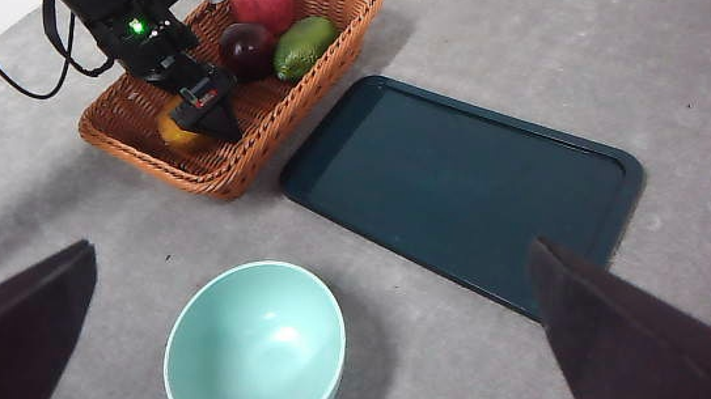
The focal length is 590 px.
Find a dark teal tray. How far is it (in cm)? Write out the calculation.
Pixel: (451, 182)
Edge pixels: (326, 116), (611, 250)
Size in pixels = sqrt((611 - 326)**2 + (250 - 116)**2) = 315 px
True size ~ 26.7 cm
Distance = focal length * true size / size in pixels = 590 * 26.7 / 315 = 50.0 cm
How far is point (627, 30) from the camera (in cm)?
57.6
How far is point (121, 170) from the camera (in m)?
0.590
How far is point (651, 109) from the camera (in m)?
0.507
